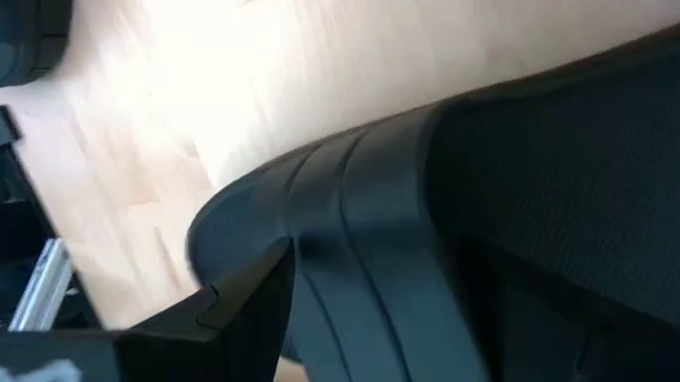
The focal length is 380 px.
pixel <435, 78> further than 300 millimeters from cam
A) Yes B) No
B) No
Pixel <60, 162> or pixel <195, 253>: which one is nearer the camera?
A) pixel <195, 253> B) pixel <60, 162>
A) pixel <195, 253>
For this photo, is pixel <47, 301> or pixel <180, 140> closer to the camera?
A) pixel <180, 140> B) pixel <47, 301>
A) pixel <180, 140>
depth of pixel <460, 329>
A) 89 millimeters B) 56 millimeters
A) 89 millimeters
